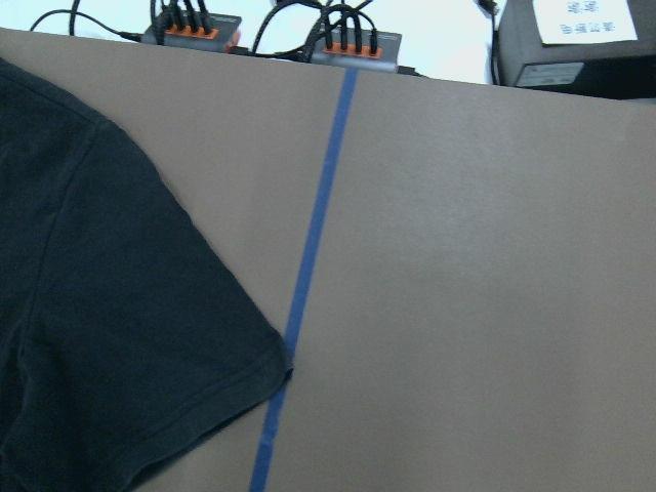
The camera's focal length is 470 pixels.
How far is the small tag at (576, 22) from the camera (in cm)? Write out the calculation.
Physical span ~ 8.0 cm
Endpoints: (537, 22), (632, 22)
Span in pixels = 632 - 537 = 95 px
Distance = focal length * physical span / span in pixels = 470 * 8.0 / 95 = 39.6 cm
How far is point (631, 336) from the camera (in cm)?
30.5
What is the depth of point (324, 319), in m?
0.326
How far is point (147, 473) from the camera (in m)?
0.308
